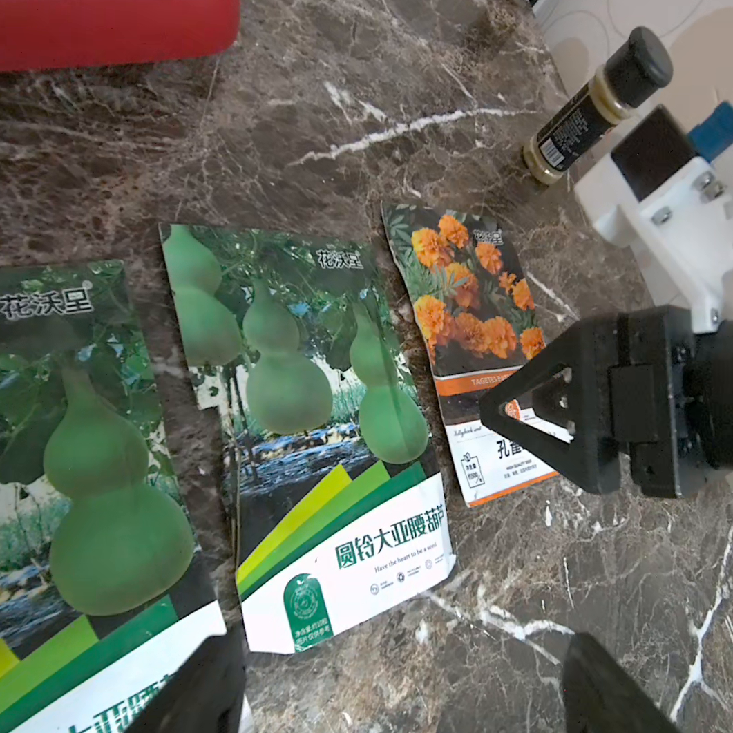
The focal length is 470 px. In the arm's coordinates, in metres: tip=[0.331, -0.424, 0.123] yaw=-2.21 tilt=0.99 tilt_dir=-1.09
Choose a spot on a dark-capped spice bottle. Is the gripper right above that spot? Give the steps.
Dark-capped spice bottle: pixel (594, 107)
Spot straight below the gripper: (242, 633)
Offset right in the picture ≈ 0.191 m
Offset up in the picture ≈ 0.316 m
Picture right, in the arm's axes = (cos(yaw), sin(yaw)) = (cos(-2.21), sin(-2.21)) = (-0.597, -0.803)
Picture up, in the arm's axes = (-sin(yaw), cos(yaw)) = (0.803, -0.597)
Move = offset right * picture right + offset up * picture up = 0.191 * (-0.597, -0.803) + 0.316 * (0.803, -0.597) = (0.140, -0.342) m
Goal = tip + move = (0.331, -0.424) + (0.140, -0.342) = (0.471, -0.766) m
Distance to move = sqrt(0.140^2 + (-0.342)^2) = 0.370 m
Lined up (within 0.02 m)? 0.370 >= 0.02, so no
